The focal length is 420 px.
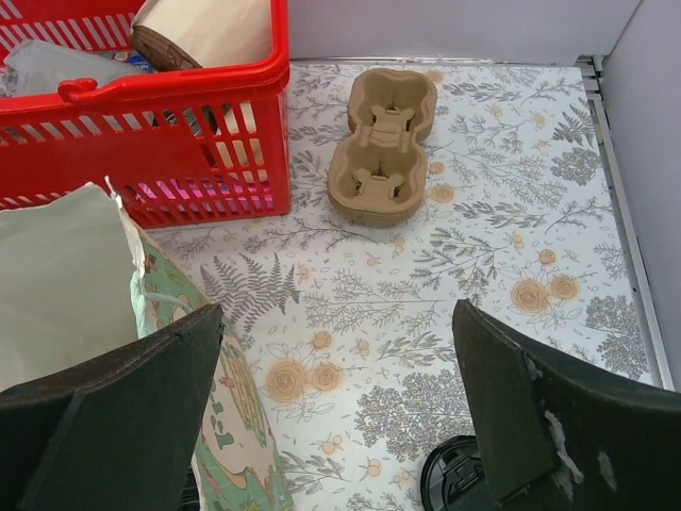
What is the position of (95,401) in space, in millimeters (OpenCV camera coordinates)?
(-43, 25, 73)

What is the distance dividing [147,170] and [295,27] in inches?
14.26

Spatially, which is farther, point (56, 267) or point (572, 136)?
point (572, 136)

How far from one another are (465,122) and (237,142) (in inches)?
13.14

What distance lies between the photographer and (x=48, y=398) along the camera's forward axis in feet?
0.22

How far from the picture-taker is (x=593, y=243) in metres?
0.48

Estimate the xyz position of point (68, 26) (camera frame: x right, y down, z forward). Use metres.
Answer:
(-0.352, -0.302, 0.534)

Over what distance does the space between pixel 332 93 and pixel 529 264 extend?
14.15 inches

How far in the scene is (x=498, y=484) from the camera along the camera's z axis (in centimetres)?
10.6

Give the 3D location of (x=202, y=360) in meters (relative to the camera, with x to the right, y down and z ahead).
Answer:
(-0.042, 0.031, 0.128)

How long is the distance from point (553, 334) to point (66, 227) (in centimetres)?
44.3

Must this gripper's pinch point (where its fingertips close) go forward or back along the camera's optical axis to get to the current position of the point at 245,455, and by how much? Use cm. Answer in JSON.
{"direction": "forward", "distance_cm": 12.1}

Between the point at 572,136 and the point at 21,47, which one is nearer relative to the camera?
the point at 21,47

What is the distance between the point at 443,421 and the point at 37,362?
1.132ft

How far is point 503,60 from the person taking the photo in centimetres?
63.2

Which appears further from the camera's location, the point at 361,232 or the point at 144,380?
the point at 361,232

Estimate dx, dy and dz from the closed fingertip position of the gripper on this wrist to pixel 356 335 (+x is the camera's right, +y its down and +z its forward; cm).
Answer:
(1.9, 6.2, 30.1)

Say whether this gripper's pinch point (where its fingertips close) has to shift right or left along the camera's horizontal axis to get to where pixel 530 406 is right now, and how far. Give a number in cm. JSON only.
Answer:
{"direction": "right", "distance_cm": 4.2}

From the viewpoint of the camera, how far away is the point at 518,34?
1.955 ft

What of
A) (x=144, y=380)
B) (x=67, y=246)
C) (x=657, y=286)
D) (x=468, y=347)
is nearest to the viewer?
(x=144, y=380)

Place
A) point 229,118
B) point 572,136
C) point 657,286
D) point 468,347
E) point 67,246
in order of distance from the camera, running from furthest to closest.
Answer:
point 572,136
point 657,286
point 229,118
point 67,246
point 468,347

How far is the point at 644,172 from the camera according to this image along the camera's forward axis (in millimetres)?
514

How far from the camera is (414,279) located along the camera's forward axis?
0.47 meters

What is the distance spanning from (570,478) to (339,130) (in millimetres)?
546

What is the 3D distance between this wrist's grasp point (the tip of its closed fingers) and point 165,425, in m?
0.07

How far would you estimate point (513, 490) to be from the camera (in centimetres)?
9.7

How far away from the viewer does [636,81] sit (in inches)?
21.27
